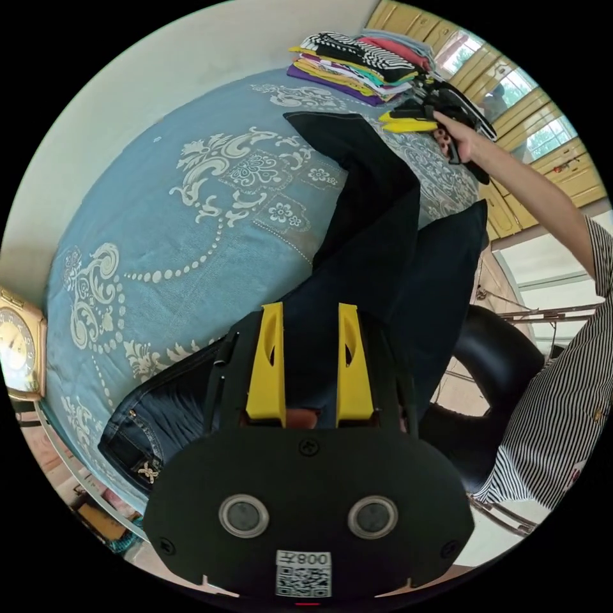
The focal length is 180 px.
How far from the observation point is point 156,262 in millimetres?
207

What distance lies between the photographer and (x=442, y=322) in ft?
0.810

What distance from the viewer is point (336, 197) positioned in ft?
0.839

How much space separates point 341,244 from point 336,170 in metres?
0.162

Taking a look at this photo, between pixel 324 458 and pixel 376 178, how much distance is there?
1.199ft

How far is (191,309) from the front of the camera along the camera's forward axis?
0.213 metres

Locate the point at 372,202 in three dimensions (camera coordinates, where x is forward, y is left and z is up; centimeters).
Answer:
(25.3, -10.3, 17.9)

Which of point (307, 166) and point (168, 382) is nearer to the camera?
point (168, 382)

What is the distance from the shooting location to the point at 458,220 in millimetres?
244

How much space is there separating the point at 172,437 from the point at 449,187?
753 mm

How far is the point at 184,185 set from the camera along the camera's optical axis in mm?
218

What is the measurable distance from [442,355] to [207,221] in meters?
0.427

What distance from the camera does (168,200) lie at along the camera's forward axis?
212mm

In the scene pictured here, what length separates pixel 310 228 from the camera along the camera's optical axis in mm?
245

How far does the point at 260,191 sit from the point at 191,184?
0.428 ft

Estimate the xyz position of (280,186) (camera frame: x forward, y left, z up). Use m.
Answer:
(0.244, 0.047, 0.199)

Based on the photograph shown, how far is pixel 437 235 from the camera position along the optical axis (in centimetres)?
24.7

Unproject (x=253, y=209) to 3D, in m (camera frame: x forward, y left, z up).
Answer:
(0.235, 0.083, 0.152)

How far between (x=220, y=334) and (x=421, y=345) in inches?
11.28
